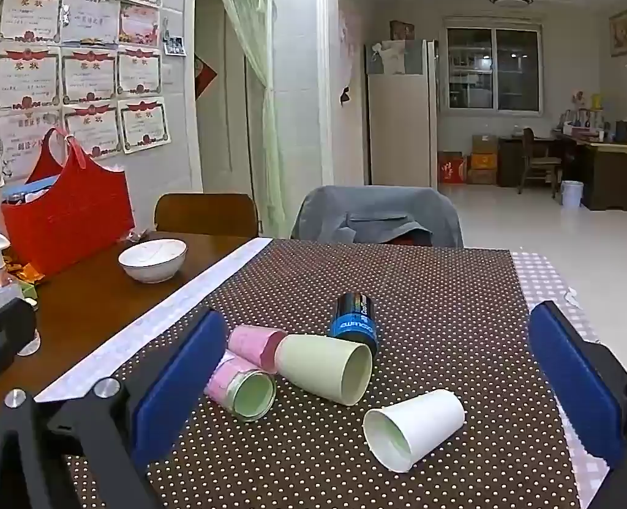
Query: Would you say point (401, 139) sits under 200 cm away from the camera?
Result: No.
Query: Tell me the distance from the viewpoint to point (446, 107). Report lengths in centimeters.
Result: 457.1 cm.
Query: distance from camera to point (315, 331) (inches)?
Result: 23.7 in.
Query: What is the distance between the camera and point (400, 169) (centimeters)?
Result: 390.1 cm.
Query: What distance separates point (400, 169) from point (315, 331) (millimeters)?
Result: 3580 mm.
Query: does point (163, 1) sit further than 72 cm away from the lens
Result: Yes.
